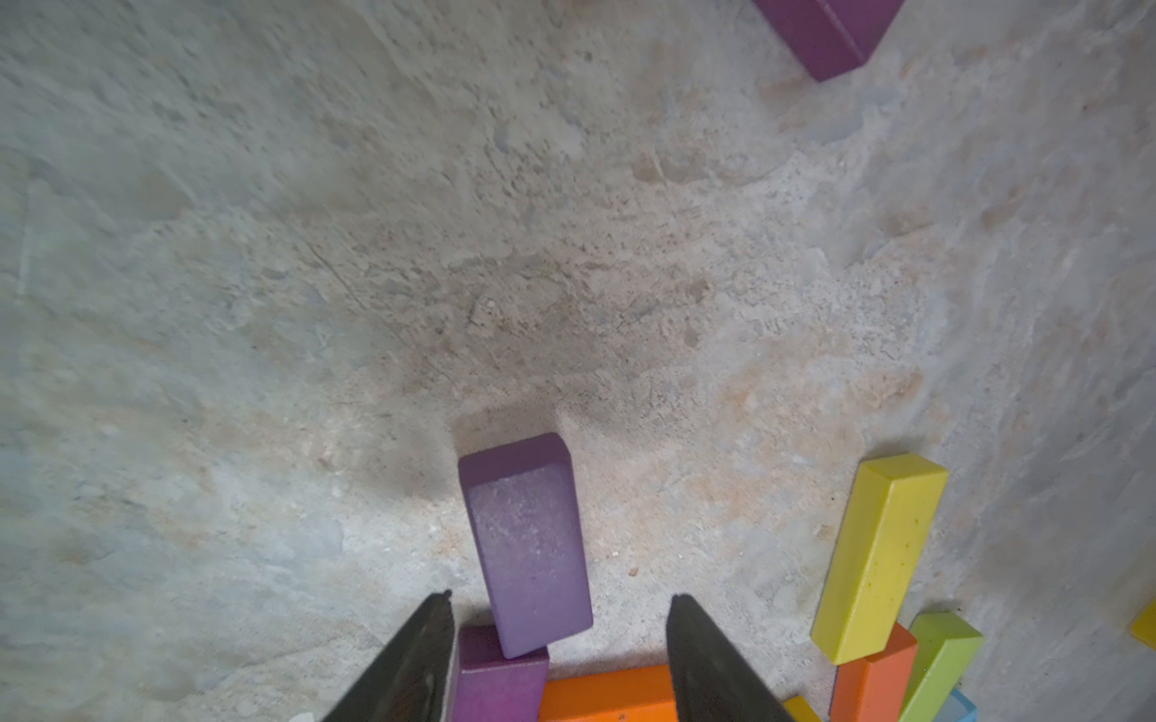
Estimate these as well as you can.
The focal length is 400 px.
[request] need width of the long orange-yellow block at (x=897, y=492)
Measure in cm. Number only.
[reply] 3
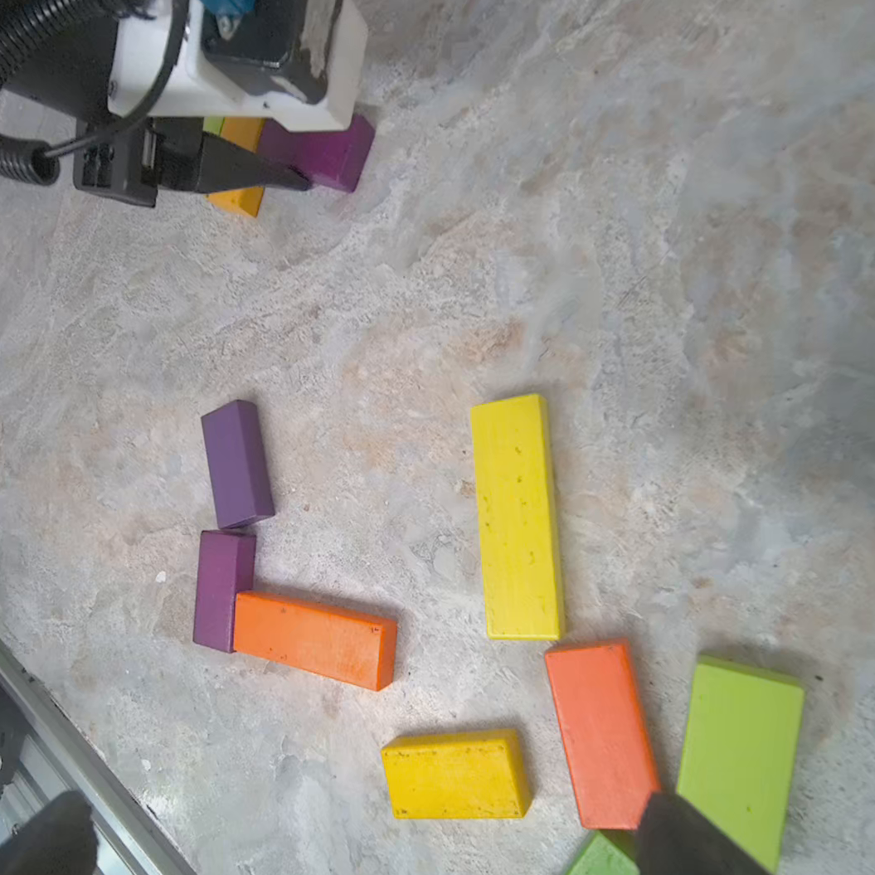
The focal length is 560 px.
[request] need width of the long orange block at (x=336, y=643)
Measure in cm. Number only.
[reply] 3
